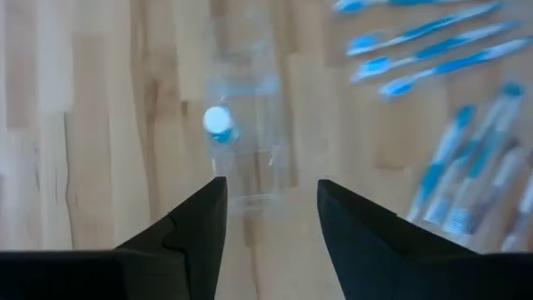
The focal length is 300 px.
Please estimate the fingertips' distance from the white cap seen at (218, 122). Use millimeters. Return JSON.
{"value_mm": 229}
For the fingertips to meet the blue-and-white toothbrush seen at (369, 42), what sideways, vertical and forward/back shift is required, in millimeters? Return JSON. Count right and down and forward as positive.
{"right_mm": 139, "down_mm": -45, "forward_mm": 279}
